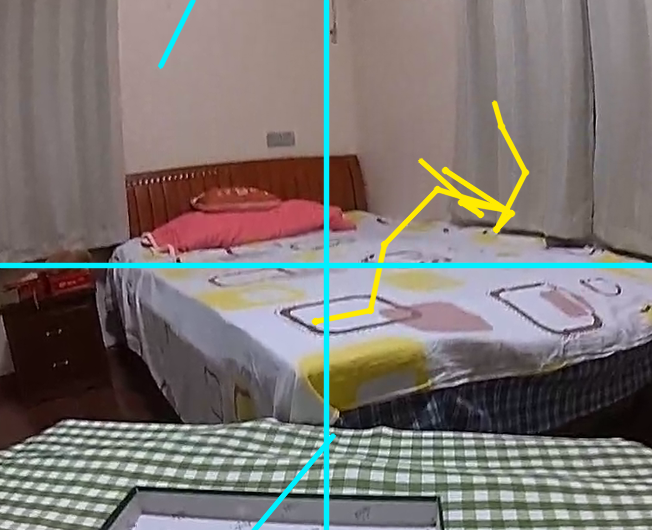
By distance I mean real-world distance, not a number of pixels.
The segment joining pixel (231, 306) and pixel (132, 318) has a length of 1.10 m.
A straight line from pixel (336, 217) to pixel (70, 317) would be 1.33 m long.
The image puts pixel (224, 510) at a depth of 0.51 m.
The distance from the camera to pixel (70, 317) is 2.20 m.
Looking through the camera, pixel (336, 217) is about 2.61 m away.
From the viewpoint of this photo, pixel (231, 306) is 1.14 m away.
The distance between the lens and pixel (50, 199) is 2.38 m.
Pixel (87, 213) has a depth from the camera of 2.48 m.
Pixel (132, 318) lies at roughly 2.07 m from the camera.
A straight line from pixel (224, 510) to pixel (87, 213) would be 2.31 m long.
